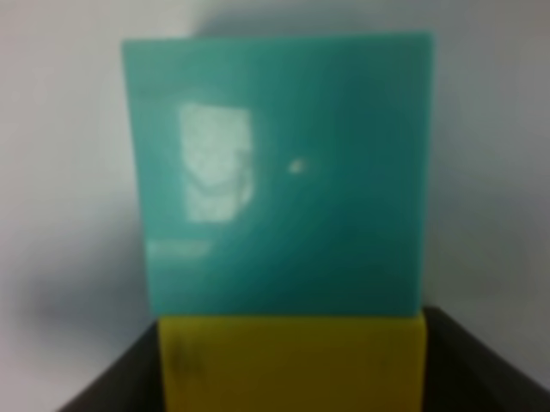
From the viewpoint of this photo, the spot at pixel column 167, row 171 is 8.1 cm away.
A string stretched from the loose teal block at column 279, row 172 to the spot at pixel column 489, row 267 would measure 6.0 cm.
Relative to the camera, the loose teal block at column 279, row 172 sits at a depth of 8.0 cm.
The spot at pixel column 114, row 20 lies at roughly 10.6 cm from the camera.
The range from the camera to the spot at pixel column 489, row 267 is 11.4 cm.
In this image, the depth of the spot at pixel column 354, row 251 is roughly 8.4 cm.
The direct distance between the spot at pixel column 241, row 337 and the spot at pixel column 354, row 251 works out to 2.4 cm.
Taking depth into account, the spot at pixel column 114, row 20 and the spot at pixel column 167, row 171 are 4.3 cm apart.
